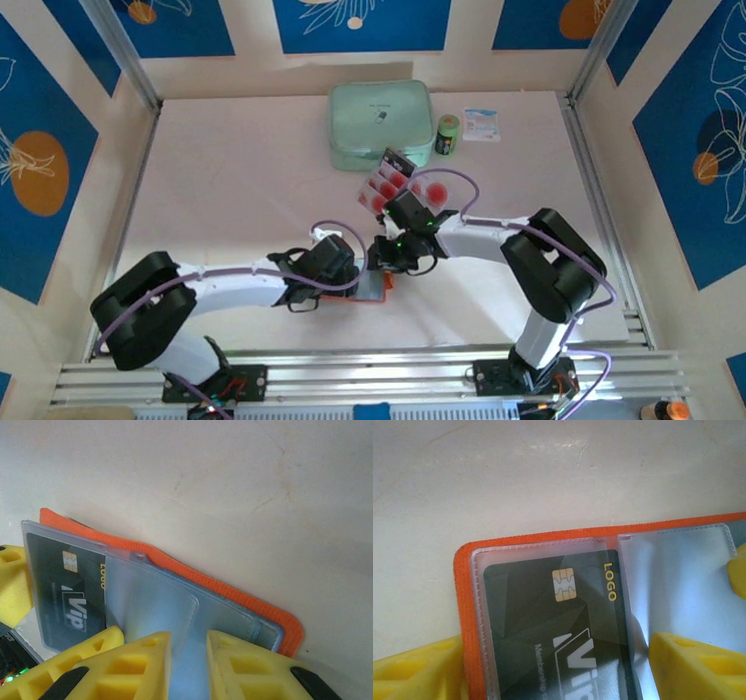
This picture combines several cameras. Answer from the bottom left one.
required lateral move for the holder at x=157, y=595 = Left
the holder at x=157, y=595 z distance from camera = 104 millimeters
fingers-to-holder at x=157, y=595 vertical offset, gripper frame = 11 millimeters up
